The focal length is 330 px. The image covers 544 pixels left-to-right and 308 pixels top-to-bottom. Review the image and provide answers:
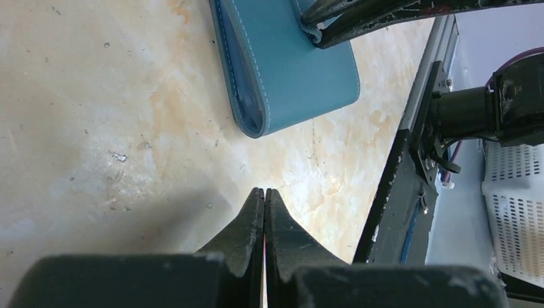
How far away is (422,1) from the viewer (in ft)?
0.470

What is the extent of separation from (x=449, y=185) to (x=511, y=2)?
392mm

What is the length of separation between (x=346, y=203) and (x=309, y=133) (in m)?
0.068

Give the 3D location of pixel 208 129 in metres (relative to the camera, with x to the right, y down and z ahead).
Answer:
(-0.029, -0.011, 0.151)

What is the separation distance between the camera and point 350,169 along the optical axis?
259mm

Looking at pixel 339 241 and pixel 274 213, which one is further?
pixel 339 241

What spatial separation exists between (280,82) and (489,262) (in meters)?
0.775

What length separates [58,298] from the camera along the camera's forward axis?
3.1 centimetres

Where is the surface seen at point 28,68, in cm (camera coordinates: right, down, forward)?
(-7.3, -2.6, 9.8)

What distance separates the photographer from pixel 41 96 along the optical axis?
10.0 centimetres

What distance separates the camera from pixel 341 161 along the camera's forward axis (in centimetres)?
24.8

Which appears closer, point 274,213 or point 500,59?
point 274,213

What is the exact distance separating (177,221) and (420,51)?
16.53 inches

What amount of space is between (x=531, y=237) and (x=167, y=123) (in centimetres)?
81.6

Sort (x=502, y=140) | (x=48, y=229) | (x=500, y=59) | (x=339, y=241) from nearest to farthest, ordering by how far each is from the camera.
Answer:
1. (x=48, y=229)
2. (x=339, y=241)
3. (x=502, y=140)
4. (x=500, y=59)

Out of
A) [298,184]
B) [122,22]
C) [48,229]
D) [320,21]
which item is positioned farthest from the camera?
[298,184]

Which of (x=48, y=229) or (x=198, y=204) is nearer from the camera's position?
(x=48, y=229)

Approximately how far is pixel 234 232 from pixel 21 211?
6.3 cm

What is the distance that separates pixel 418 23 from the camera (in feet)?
1.456

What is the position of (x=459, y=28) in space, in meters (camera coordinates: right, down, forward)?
(0.361, -0.243, 0.645)

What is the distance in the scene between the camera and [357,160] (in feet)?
0.887

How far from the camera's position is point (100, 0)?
0.380 ft

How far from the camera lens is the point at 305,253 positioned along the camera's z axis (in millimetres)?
79
